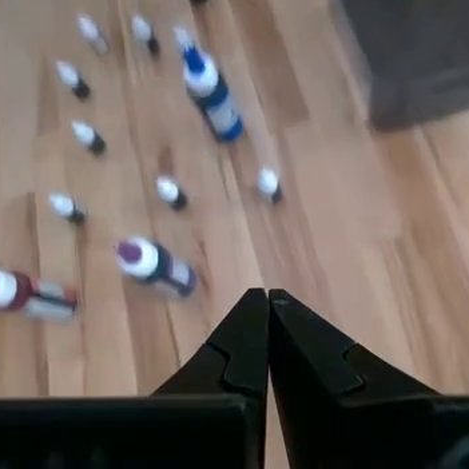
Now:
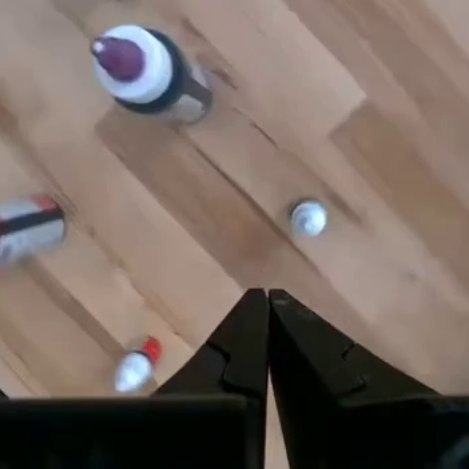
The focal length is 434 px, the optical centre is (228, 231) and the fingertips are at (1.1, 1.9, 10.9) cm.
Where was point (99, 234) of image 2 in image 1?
[86, 330]
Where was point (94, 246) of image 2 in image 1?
[78, 336]
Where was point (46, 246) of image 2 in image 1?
[54, 320]
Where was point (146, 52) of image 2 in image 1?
[143, 254]
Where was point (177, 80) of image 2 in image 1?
[158, 274]
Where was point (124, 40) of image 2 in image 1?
[133, 245]
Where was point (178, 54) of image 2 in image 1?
[166, 261]
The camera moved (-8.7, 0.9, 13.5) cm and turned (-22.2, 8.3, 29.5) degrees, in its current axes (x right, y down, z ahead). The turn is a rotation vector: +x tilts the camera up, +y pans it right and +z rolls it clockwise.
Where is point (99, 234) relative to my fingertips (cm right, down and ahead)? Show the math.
Match in image 1: (86, 330)
Lens distortion: small
With the camera's turn undone = (86, 330) rotated by (22.2, -8.3, -29.5) degrees = (49, 241)
Shift in x = 49 - 99 = -50 px
Pixels from centre = 49 - 228 = -179 px
Depth = (focal length · move right - pixels from centre · move ahead) / shift = (434 · (-8.7) - (-179) · 13.5) / (-50) = (-3775.8 - (-2416.5)) / (-50) = -1359.3 / (-50) = 27.2 cm
Right of the camera = (x - centre x) · depth / focal length = (99 - 228) · 27.2 / 434 = -8.1 cm
Down from the camera = (y - centre y) · depth / focal length = (234 - 231) · 27.2 / 434 = 0.2 cm
Offset = (right, down, depth) - fingertips = (-8.1, 0.2, 27.2) - (1.1, 1.9, 10.9) = (-9.2, -1.7, 16.3) cm
Between the fingers? no
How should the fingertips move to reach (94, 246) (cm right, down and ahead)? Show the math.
Match in image 1: (78, 336)
Lens distortion: small
With the camera's turn undone = (78, 336) rotated by (22.2, -8.3, -29.5) degrees = (46, 250)
Shift in x = 46 - 94 = -48 px
Pixels from centre = 46 - 228 = -182 px
Depth = (focal length · move right - pixels from centre · move ahead) / shift = (434 · (-8.7) - (-182) · 13.5) / (-48) = (-3775.8 - (-2457)) / (-48) = -1318.8 / (-48) = 27.5 cm
Right of the camera = (x - centre x) · depth / focal length = (94 - 228) · 27.5 / 434 = -8.5 cm
Down from the camera = (y - centre y) · depth / focal length = (246 - 231) · 27.5 / 434 = 1.0 cm
Offset = (right, down, depth) - fingertips = (-8.5, 1.0, 27.5) - (1.1, 1.9, 10.9) = (-9.6, -0.9, 16.6) cm
Between the fingers? no
